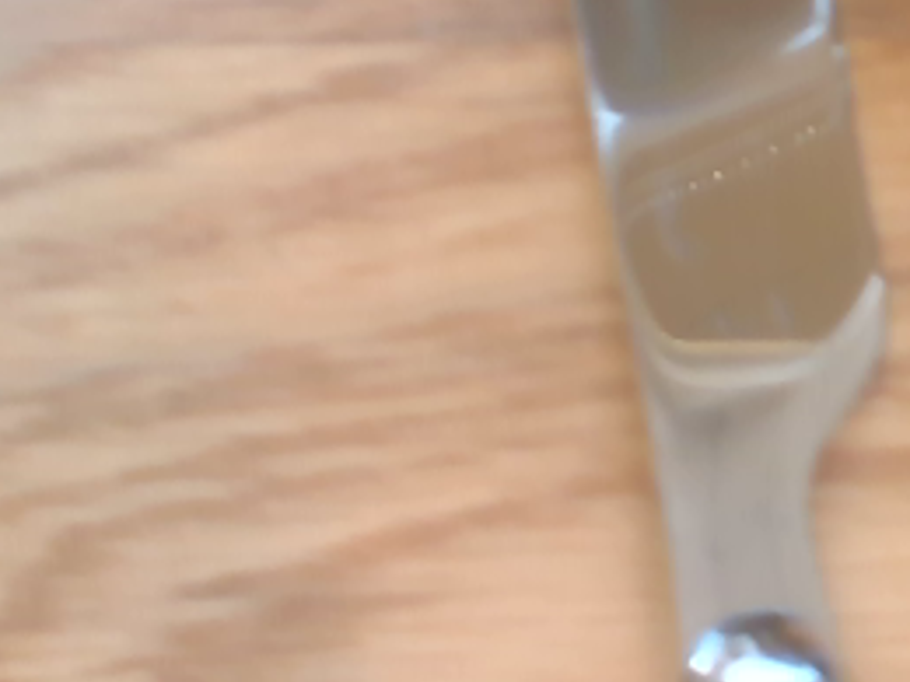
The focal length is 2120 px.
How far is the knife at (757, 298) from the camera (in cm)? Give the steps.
True size ≈ 1.8 cm
Edge pixels: (631, 317), (883, 280)
Apparent size = sqrt((883 - 631)^2 + (317 - 280)^2) = 255 px
Depth = focal length * true size / apparent size = 2120 * 1.8 / 255 = 15.0 cm
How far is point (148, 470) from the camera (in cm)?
14.9
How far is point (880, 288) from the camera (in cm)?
15.1
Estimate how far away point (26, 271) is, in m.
0.15
